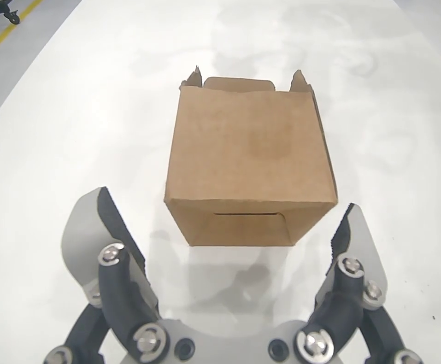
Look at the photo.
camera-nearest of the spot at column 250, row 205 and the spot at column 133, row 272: The spot at column 133, row 272.
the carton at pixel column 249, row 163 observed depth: 10 centimeters.
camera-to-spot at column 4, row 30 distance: 171 centimeters.
